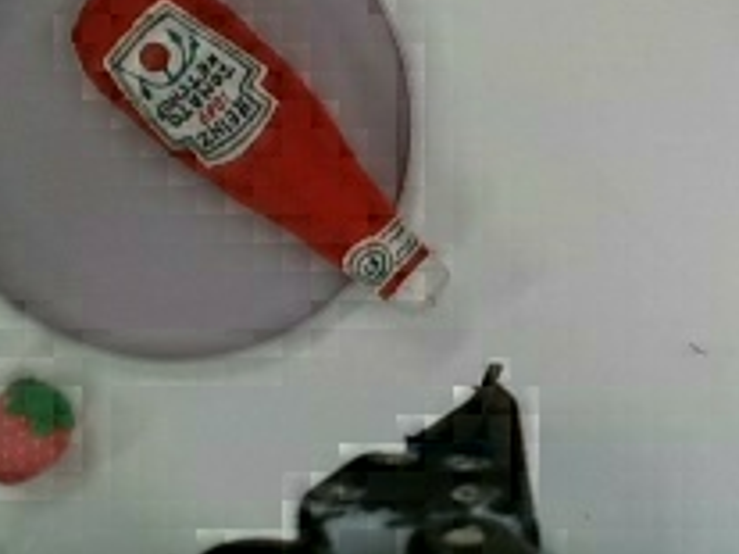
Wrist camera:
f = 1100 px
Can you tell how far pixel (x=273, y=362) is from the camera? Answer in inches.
Approximately 21.8 inches.

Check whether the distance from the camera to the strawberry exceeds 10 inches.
Yes.

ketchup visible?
Yes.

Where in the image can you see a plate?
(x=41, y=259)

